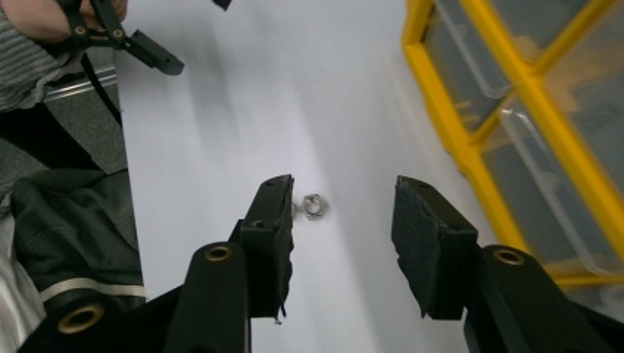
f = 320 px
Prompt: Camera-to-point at 174,159 range?
Response: I'd estimate 32.6 cm.

Prompt: Camera-to-point at 353,31 range?
Response: I'd estimate 37.5 cm.

Prompt: Camera-to-point at 477,87 range?
Response: I'd estimate 25.5 cm.

Prompt: Camera-to-point at 143,144 range?
Response: I'd estimate 33.3 cm.

Prompt: Camera-to-point at 21,34 range?
Response: I'd estimate 27.8 cm.

Prompt: Camera-to-point at 520,122 range?
Response: I'd estimate 21.0 cm.

Prompt: From this vantage point, how far off is the point at 30,236?
Response: Somewhere near 34.8 cm.

Prompt: Distance from the point at 30,236 to the point at 143,144?
Response: About 16.6 cm.

